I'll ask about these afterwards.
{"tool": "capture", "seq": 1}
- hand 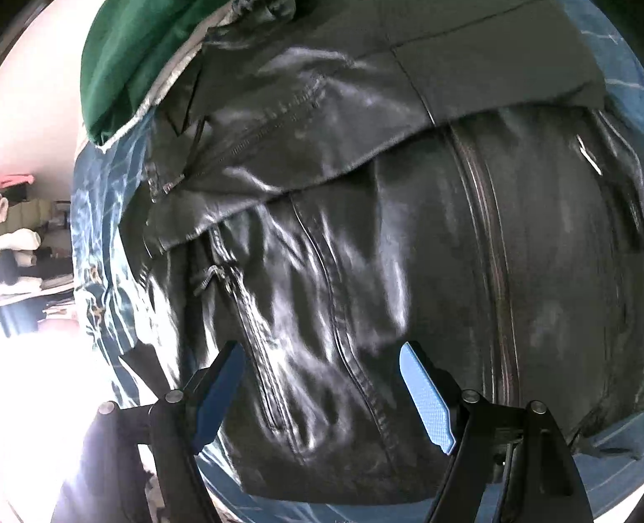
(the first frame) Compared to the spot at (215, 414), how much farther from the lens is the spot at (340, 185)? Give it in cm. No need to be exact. 9 cm
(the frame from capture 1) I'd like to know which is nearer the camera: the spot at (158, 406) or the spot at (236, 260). the spot at (158, 406)
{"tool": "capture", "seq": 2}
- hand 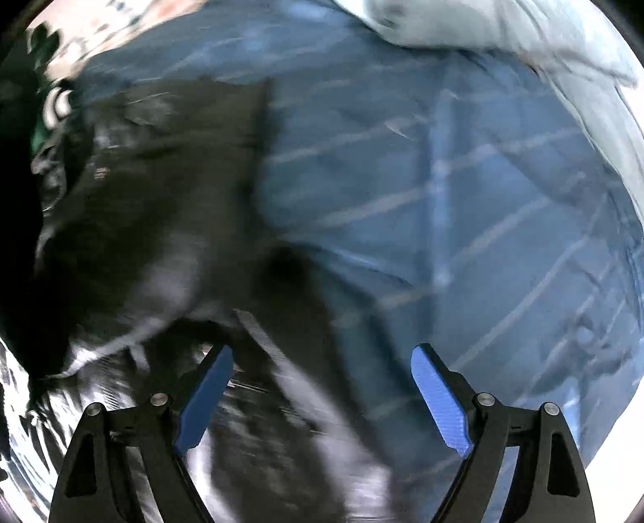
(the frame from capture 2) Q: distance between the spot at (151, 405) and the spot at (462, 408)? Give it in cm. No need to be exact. 10 cm
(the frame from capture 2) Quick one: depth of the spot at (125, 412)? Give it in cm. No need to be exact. 6 cm
